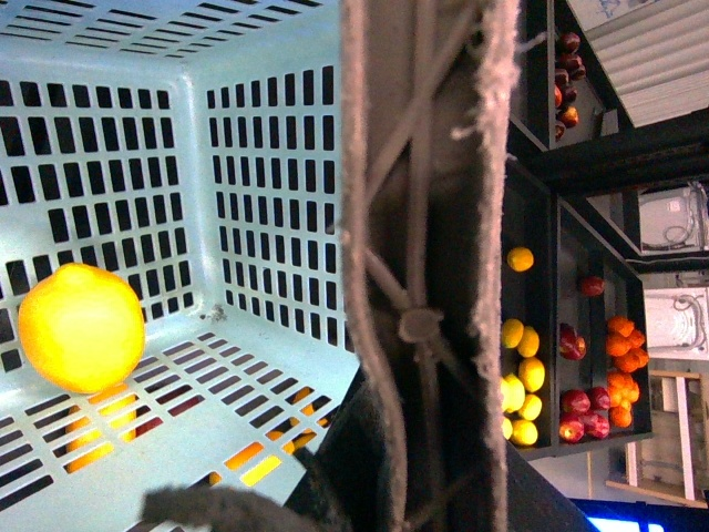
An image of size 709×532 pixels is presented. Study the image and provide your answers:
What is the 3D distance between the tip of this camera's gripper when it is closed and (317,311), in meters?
0.20

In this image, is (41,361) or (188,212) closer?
(41,361)

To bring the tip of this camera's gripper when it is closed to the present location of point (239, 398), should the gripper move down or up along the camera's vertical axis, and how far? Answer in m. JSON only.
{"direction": "down", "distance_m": 0.061}

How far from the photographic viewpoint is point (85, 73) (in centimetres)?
26.1

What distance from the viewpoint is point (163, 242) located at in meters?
0.32

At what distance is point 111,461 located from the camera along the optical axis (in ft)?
0.76

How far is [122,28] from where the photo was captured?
0.22m

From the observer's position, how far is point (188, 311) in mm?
349

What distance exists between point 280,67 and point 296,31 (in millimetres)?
24

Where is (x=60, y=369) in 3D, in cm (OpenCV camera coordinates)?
(-16.1, 5.4, 24.1)

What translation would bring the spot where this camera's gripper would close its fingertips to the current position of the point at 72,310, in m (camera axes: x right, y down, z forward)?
(-0.163, 0.003, 0.136)

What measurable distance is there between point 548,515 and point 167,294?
322mm

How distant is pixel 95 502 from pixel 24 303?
0.369 feet

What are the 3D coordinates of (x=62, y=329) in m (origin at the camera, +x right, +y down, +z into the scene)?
(-0.157, 0.031, 0.235)

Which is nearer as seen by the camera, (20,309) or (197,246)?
(20,309)

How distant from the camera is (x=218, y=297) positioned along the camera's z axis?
0.36 meters

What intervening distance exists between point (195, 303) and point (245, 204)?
96 mm

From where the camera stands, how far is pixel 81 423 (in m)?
0.26

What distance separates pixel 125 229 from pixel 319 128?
15.1cm

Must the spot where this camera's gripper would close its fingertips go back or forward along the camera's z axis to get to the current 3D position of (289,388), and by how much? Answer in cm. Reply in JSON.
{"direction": "forward", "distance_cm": 18.4}

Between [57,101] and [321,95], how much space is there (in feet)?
0.50

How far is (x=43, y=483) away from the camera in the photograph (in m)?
0.22

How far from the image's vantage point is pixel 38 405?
0.27 m

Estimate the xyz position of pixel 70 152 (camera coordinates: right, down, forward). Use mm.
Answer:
(-170, -72, 263)
